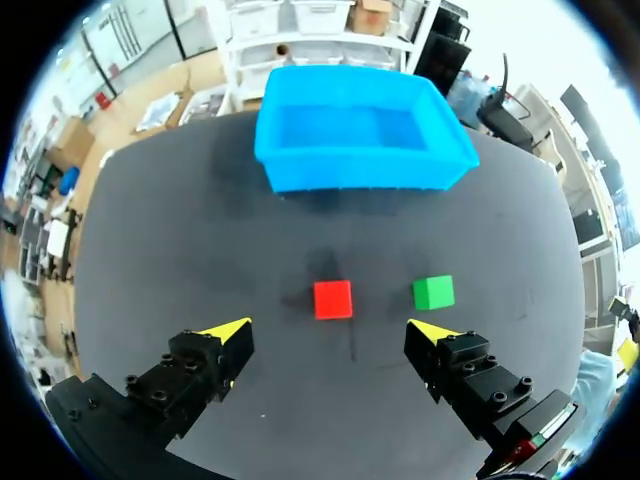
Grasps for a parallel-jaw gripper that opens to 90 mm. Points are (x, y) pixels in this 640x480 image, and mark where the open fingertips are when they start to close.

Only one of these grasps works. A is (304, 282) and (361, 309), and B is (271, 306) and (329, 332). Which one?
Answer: A

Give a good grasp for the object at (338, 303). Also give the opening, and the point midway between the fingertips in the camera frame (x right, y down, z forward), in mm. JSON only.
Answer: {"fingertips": [[303, 300], [358, 299]], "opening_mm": 50, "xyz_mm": [2, 51, 189]}

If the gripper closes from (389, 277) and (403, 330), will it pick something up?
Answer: No

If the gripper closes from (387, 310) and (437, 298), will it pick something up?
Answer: No

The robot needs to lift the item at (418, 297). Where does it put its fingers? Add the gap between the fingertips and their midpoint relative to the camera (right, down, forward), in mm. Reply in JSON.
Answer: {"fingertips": [[422, 268], [434, 317]], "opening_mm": 55, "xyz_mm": [103, 50, 197]}

